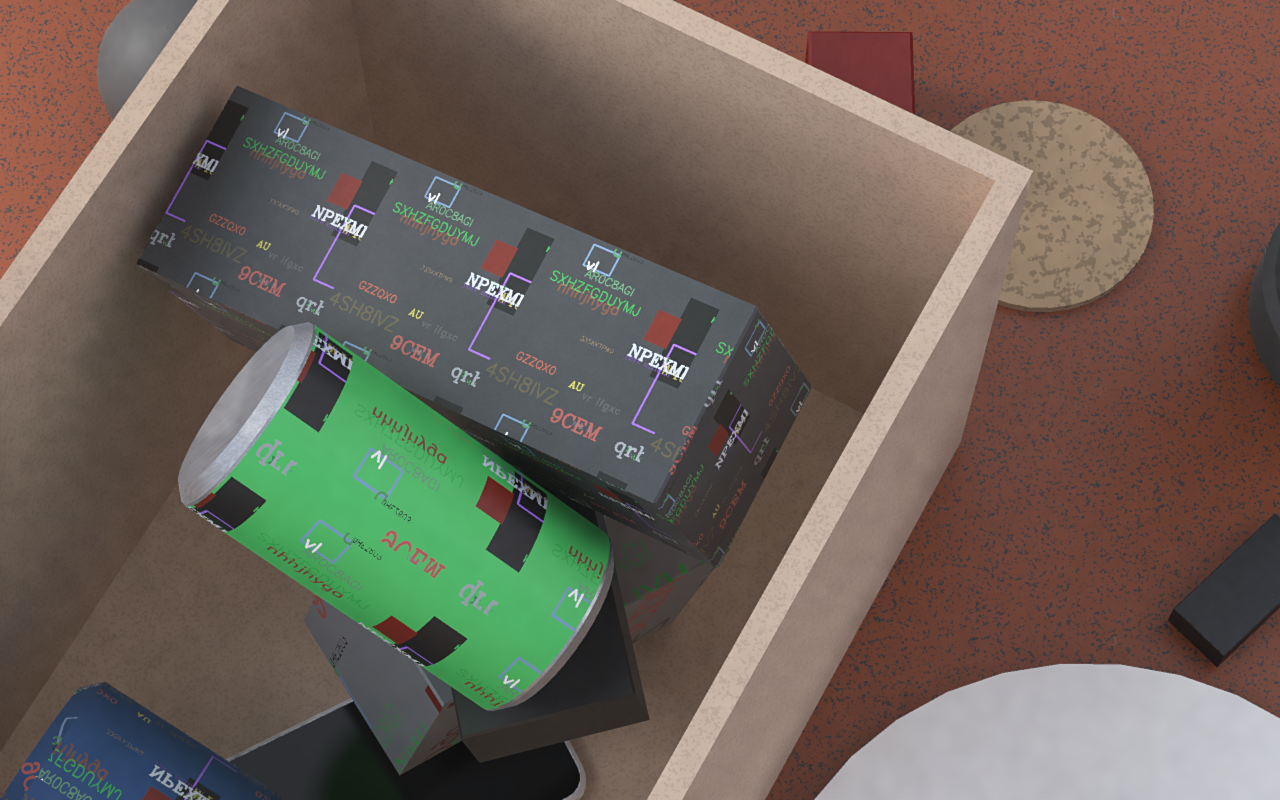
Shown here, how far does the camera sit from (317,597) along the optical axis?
1.00 metres

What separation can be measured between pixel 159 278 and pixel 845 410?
11.48 inches

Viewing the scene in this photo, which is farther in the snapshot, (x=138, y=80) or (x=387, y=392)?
(x=138, y=80)

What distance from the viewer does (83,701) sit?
3.109ft

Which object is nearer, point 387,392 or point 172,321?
point 387,392

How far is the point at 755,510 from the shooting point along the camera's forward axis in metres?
1.08

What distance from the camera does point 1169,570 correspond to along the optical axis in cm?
107.0

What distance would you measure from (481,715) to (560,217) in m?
0.24

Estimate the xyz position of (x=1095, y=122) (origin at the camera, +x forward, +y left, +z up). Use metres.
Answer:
(1.141, -0.181, 0.111)

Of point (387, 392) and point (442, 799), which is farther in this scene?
point (442, 799)

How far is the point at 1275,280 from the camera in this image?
1.08 meters

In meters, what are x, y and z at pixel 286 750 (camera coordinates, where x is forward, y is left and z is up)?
(1.031, 0.127, -0.126)

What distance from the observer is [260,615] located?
106.0 cm

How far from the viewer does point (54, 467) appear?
960 mm

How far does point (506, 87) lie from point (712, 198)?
0.272ft

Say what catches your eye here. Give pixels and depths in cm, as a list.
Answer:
- block (1234, 596): 105.1 cm
- can (398, 518): 83.8 cm

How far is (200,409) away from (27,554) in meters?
0.11

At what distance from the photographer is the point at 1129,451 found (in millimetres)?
1089
